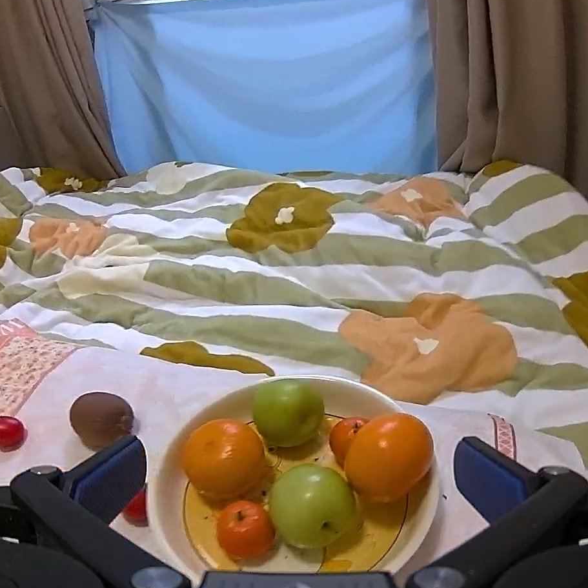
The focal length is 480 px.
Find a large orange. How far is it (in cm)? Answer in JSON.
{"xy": [391, 452], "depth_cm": 28.5}
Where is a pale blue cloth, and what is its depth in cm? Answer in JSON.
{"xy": [308, 79], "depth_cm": 138.1}
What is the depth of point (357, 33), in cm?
126.3
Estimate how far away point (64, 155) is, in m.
1.559
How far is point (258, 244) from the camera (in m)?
1.002
